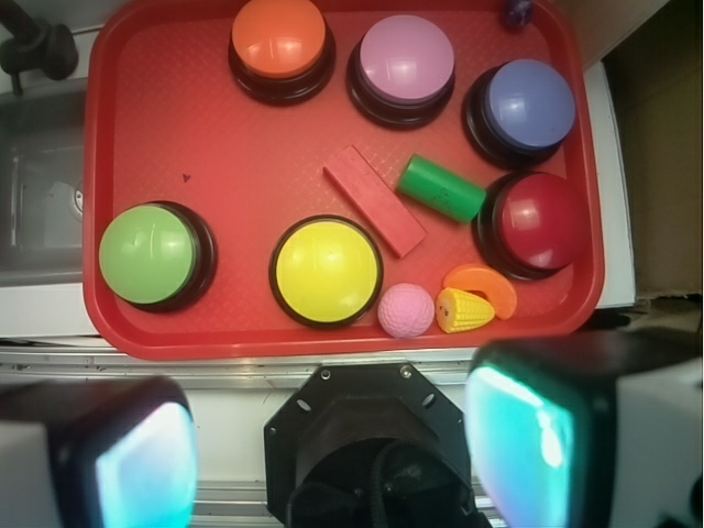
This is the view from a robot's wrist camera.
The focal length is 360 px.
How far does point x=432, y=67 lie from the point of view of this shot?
260 millimeters

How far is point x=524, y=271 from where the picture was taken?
274 millimeters

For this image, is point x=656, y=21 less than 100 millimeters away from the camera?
no

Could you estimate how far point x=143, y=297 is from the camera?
258 millimeters

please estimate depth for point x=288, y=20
262 millimeters

